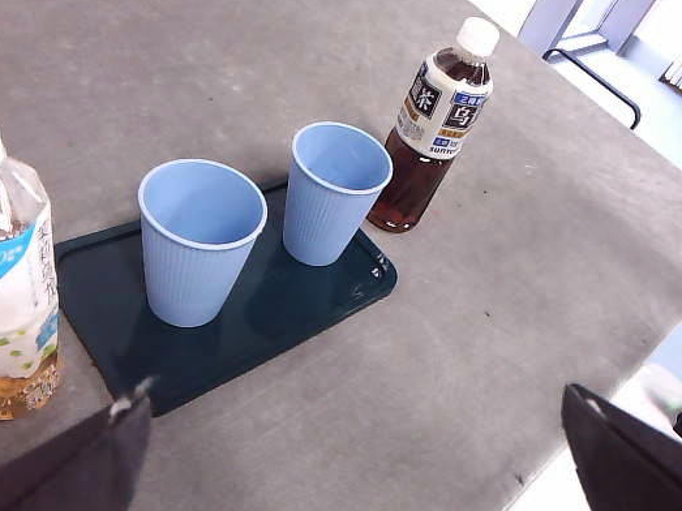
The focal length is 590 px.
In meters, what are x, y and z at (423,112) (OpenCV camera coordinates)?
(0.070, -0.121, 0.501)

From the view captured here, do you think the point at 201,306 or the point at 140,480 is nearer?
the point at 140,480

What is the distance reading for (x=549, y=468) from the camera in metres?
0.476

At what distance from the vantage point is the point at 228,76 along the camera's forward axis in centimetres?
69.4

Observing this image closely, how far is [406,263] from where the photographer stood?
0.580 meters

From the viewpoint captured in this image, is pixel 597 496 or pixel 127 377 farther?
pixel 127 377

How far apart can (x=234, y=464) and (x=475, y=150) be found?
1.665ft

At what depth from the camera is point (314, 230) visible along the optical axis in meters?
0.495

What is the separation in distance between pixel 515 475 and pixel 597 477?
0.394 metres

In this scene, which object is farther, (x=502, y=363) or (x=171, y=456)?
(x=502, y=363)

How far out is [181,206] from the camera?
1.432 ft

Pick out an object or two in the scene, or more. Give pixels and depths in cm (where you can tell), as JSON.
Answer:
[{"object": "dark bottle", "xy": [440, 125], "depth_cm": 50.3}, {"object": "cups", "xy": [198, 240]}]

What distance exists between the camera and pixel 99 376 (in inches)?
16.44

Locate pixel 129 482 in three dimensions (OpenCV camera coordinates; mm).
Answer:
(-40, 43, 114)

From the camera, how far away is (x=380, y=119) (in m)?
0.733

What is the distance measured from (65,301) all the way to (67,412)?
8.7cm

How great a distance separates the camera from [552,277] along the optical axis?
0.635 meters

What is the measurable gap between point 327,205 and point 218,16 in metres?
0.431
